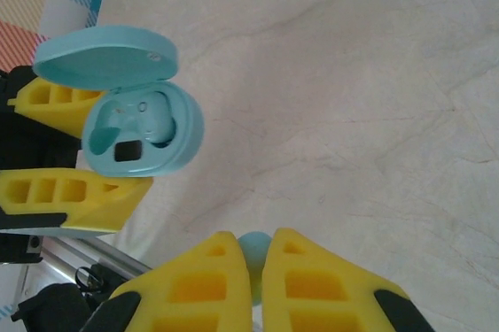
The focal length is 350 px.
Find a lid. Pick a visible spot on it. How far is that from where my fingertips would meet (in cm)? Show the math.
Where the fingertips would meet: pixel (254, 252), depth: about 9.3 cm
Lid: pixel (100, 57), depth: about 13.0 cm
Forward = object depth - fingertip depth = 13.0 - 9.3 = 3.7 cm
Right of the fingertips: about -5.7 cm
Down from the fingertips: about -5.9 cm
Straight-line distance = sqrt(forward^2 + right^2 + down^2) = sqrt(3.7^2 + (-5.7)^2 + (-5.9)^2) = 9.0 cm
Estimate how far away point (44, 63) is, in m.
0.13
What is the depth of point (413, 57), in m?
0.36
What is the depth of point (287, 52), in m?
0.44
